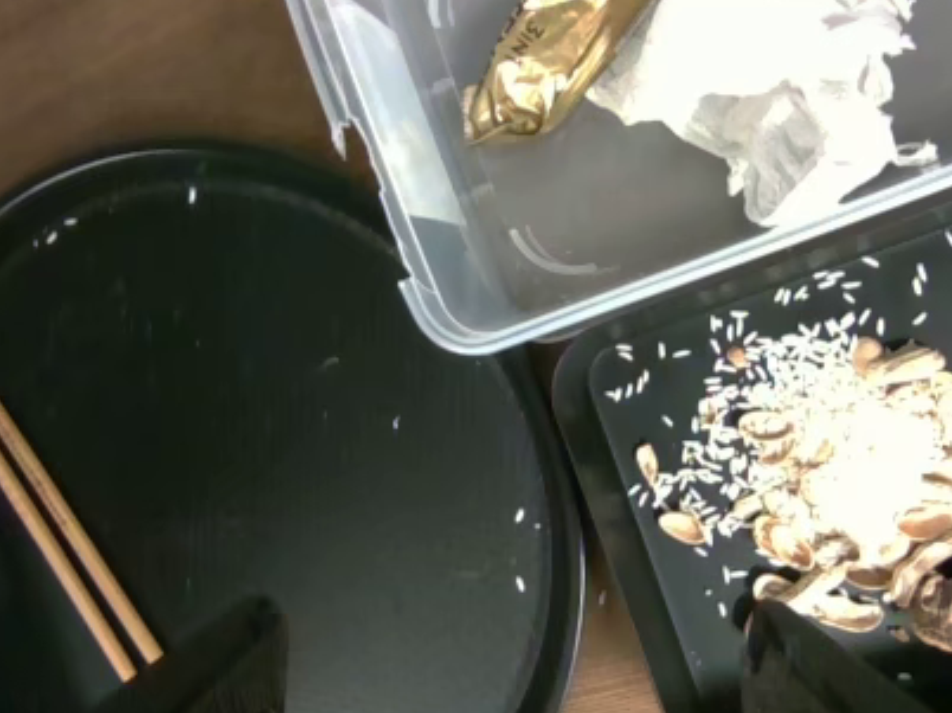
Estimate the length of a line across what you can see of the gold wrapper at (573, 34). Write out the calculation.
Actual size ~ 3.9 cm
Edge pixels: (524, 1), (610, 60)
Size in the image = sqrt((610 - 524)**2 + (60 - 1)**2) = 104 px
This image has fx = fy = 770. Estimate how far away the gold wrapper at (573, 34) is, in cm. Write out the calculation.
Distance = focal length * actual size / size in the image = 770 * 3.9 / 104 = 28.9 cm
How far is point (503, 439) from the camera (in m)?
0.33
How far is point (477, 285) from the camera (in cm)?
27.1
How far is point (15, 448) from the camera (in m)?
0.38
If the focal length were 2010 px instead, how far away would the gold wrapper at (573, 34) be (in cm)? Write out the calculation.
Distance = focal length * actual size / size in the image = 2010 * 3.9 / 104 = 75.4 cm
